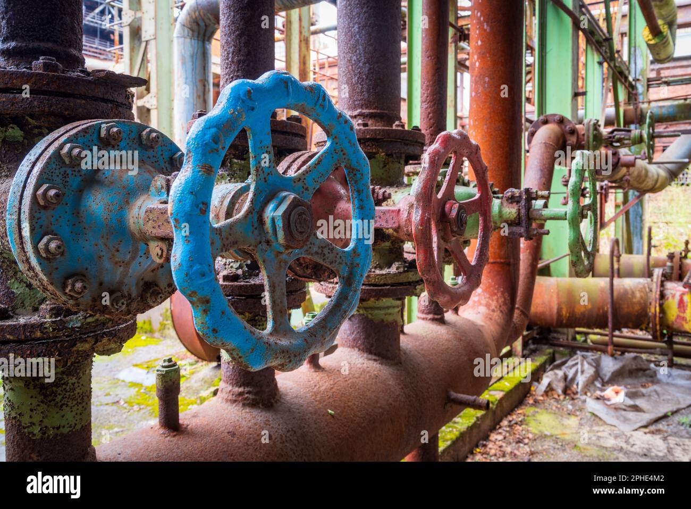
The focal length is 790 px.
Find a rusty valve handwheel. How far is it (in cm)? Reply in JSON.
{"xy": [449, 218], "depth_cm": 140.5}
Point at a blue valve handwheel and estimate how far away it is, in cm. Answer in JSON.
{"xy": [267, 220], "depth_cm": 104.0}
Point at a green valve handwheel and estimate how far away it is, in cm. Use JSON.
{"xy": [582, 212], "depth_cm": 175.5}
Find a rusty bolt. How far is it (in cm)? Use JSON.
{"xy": [293, 221], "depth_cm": 104.1}
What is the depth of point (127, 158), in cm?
114.9
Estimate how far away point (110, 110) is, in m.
1.197
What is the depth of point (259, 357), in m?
1.026
